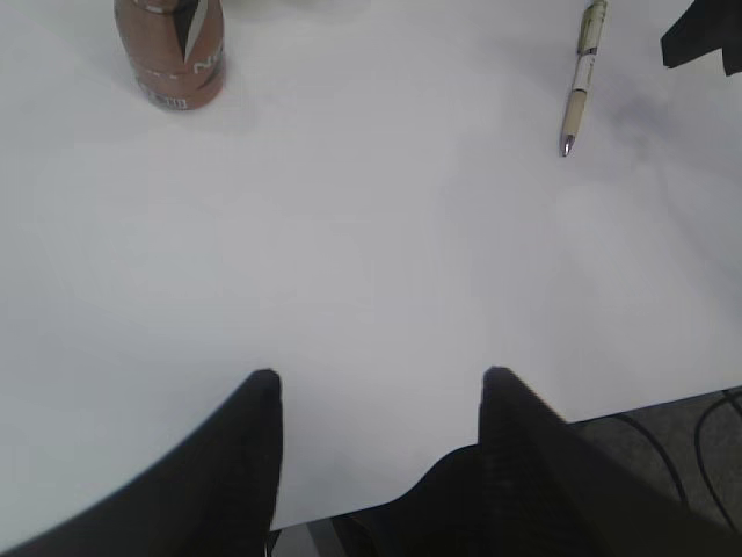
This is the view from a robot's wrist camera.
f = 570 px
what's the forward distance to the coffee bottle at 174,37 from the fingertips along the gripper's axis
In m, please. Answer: Looks like 0.216 metres.
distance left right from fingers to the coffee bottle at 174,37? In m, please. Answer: Close to 0.105 metres to the left.
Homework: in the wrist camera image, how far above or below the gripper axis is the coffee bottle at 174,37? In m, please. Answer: 0.073 metres up in the wrist view.
